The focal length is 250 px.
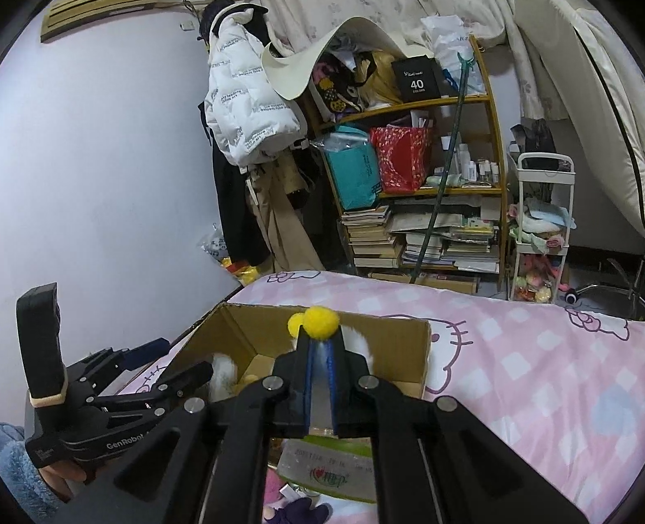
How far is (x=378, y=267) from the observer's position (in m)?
1.128

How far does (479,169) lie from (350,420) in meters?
1.008

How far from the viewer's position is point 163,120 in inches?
36.77

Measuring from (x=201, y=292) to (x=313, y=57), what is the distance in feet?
3.865

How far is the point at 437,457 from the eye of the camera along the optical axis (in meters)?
0.048

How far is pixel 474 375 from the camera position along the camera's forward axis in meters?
0.237

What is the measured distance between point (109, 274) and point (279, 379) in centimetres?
119.9

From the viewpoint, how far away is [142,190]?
92.0cm

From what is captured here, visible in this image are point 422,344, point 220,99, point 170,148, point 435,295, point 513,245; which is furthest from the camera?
point 170,148

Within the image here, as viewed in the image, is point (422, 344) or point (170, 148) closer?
point (422, 344)

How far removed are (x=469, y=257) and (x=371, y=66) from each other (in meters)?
0.833

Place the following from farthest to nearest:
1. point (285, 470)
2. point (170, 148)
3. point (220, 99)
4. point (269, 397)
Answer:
point (170, 148) > point (220, 99) > point (285, 470) > point (269, 397)

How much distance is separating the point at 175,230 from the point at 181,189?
202mm

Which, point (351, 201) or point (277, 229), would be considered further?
point (277, 229)

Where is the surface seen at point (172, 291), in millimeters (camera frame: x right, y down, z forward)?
(-733, 143, 1087)

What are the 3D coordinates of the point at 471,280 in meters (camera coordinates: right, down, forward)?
(0.630, 0.076, 0.943)

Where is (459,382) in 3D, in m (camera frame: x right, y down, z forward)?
(0.158, 0.137, 0.238)

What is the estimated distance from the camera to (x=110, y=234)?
0.829 m

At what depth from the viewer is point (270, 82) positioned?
0.709 metres

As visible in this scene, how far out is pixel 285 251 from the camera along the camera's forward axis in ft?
3.955

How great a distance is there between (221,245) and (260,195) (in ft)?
1.038

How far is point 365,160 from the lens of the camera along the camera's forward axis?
0.881 m

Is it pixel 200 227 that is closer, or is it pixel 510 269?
pixel 510 269
